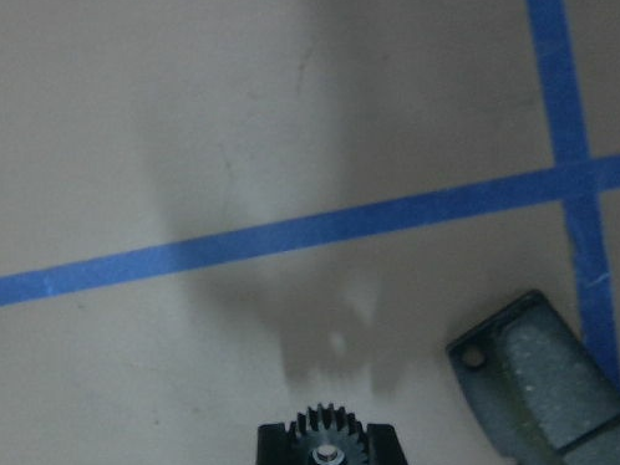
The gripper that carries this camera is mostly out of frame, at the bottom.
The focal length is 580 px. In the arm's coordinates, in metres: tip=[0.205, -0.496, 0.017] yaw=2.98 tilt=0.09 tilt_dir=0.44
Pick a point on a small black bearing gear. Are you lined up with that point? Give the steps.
Small black bearing gear: pixel (328, 460)
Spot straight below the gripper: (325, 460)
Offset right in the image: about 0.001 m
Offset up in the image: about 0.007 m
Image right, in the arm's axes = (cos(yaw), sin(yaw)) = (cos(2.98), sin(2.98)) = (-0.987, 0.161)
Image up, in the arm's axes = (-sin(yaw), cos(yaw)) = (-0.161, -0.987)
Move = offset right * image right + offset up * image up = 0.001 * (-0.987, 0.161) + 0.007 * (-0.161, -0.987) = (-0.002, -0.007) m
Target = tip + move = (0.205, -0.496) + (-0.002, -0.007) = (0.203, -0.503) m
Length of the move = sqrt((-0.002)^2 + (-0.007)^2) = 0.007 m
Lined up (within 0.02 m)? 0.007 < 0.02, so yes
